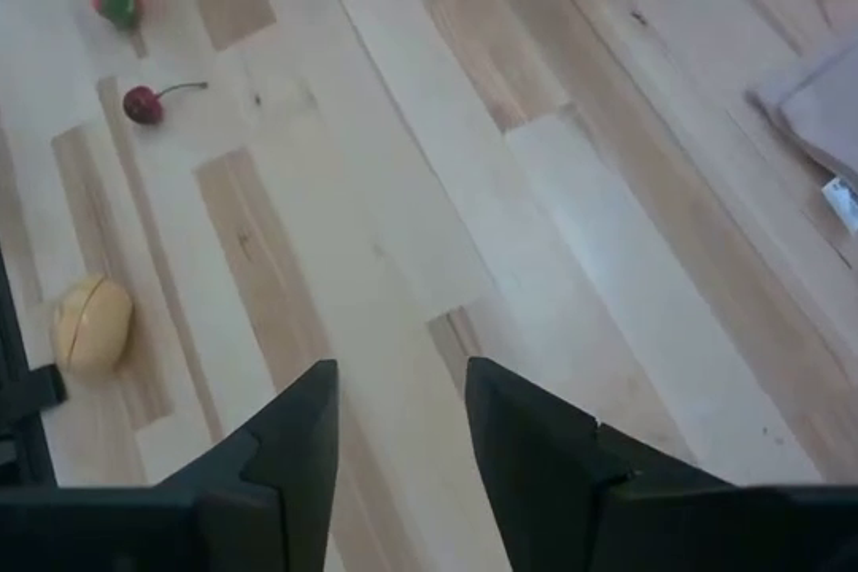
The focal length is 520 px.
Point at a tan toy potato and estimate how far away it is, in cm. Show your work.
Location: (96, 307)
Edge pixels: (83, 374), (99, 276)
Apparent size = √((99 − 83)² + (374 − 276)²) = 99 px
Physical size ≈ 5.5 cm
Distance = focal length × physical size ÷ apparent size = 520 × 5.5 ÷ 99 = 28.9 cm
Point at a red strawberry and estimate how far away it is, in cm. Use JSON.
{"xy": [142, 105], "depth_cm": 32.6}
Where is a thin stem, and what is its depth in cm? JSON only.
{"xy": [202, 85], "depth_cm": 34.3}
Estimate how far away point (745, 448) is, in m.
0.240
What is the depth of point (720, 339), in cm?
25.3
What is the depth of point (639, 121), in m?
0.285
